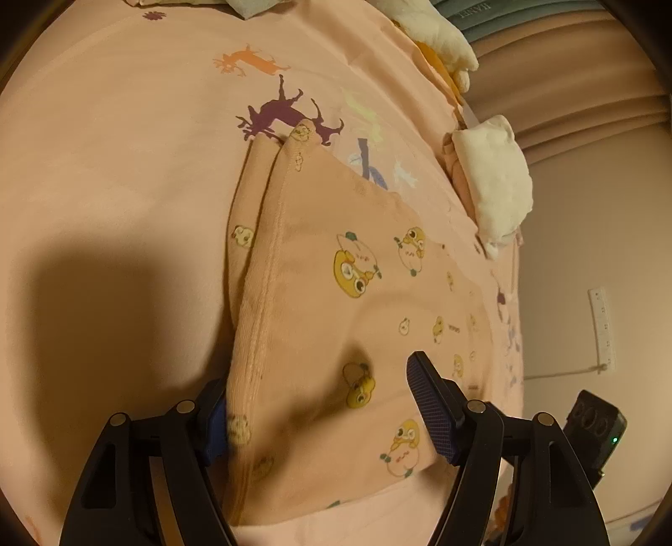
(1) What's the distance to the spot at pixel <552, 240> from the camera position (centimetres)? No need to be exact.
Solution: 100 centimetres.
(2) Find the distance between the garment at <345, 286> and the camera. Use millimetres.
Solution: 144 millimetres.
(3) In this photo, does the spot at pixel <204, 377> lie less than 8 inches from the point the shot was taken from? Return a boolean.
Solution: True
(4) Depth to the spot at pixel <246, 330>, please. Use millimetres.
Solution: 95 millimetres.
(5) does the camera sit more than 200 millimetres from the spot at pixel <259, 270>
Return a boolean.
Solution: False
